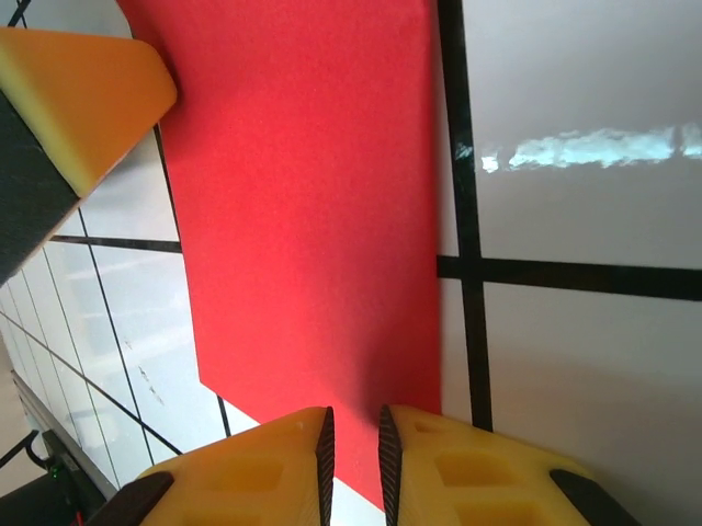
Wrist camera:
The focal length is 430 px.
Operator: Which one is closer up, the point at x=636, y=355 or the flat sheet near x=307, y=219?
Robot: point at x=636, y=355
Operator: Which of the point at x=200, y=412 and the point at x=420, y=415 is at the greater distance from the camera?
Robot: point at x=200, y=412
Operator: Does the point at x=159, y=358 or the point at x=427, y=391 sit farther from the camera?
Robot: point at x=159, y=358
